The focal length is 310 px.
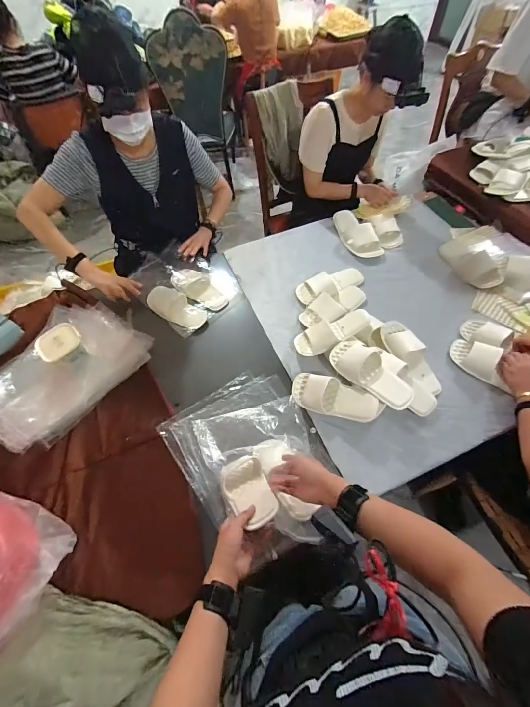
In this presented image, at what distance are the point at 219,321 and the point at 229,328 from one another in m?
0.043

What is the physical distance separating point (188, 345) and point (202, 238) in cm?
43.1

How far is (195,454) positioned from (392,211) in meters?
1.033

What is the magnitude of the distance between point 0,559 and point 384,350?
0.921 metres

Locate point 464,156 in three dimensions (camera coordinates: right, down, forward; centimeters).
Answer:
(73.9, -73.0, 115.3)

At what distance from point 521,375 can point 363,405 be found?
1.335 ft

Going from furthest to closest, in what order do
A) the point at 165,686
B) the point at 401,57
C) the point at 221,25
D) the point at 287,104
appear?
the point at 221,25 > the point at 287,104 > the point at 401,57 > the point at 165,686

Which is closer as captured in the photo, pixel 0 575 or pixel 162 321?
pixel 0 575

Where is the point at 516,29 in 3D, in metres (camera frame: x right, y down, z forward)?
(0.907, -1.167, 1.121)

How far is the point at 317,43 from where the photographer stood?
2057 mm

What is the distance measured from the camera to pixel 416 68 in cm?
87.3

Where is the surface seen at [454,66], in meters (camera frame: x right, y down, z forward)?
(0.786, -1.194, 1.293)

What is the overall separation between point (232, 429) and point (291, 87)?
1.339m

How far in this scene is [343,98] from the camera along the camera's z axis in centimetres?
101.6

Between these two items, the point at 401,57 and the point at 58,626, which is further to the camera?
the point at 401,57

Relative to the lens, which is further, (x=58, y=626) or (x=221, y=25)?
(x=221, y=25)

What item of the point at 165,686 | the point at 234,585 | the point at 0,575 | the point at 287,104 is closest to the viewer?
the point at 165,686

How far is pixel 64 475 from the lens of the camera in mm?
745

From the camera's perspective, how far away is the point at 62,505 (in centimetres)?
71.5

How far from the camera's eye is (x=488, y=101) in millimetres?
1360

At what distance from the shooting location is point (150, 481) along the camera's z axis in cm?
77.7

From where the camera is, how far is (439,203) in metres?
1.147

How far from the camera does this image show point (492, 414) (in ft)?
2.506
